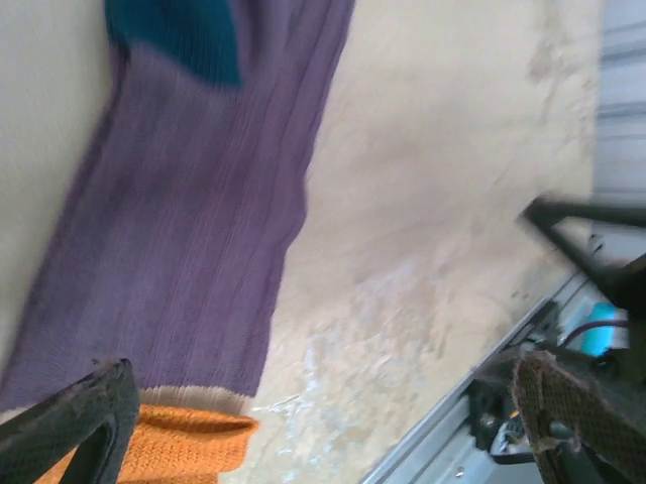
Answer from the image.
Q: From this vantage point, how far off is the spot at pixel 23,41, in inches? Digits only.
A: 4.4
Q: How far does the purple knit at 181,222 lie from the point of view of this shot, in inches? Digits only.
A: 5.6
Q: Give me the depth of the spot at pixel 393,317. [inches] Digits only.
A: 9.9
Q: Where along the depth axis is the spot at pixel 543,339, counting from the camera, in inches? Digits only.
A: 17.0
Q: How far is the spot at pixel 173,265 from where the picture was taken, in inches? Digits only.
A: 5.6
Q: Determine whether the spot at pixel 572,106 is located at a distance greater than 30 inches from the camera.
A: no
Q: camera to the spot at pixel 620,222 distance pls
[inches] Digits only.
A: 6.4
